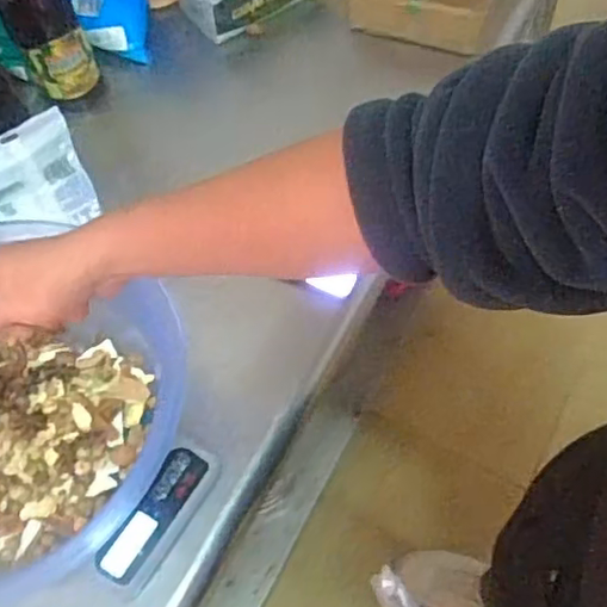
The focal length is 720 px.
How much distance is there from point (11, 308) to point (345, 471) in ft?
3.006

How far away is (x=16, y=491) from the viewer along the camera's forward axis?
59.0cm

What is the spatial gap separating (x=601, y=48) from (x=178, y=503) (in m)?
0.498

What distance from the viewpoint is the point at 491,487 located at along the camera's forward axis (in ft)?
4.392

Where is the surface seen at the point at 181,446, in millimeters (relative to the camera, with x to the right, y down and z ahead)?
(-103, 123, 638)

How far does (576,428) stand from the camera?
1326mm

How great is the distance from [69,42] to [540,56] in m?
0.613

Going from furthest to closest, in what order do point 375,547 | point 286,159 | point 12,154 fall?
point 375,547
point 12,154
point 286,159

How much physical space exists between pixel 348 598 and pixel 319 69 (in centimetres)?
89.6

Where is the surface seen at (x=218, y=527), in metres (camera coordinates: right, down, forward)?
(-0.072, 0.196, 0.644)

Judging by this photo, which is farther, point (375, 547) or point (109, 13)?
point (375, 547)

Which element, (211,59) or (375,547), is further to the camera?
(375,547)

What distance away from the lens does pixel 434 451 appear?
1.342 m

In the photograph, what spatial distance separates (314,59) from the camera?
0.932 m

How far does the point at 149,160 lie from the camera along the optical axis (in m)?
0.892

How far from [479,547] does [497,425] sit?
22.9 centimetres

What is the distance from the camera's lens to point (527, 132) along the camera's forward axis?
304mm

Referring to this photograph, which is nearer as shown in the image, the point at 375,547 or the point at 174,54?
the point at 174,54

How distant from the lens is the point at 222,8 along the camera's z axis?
853 millimetres

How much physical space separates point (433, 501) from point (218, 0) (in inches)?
36.97

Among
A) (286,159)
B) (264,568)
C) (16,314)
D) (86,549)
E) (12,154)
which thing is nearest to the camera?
(286,159)

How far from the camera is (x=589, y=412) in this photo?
1.321 m

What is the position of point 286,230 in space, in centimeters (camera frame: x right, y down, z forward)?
(-0.9, -4.4, 43.8)
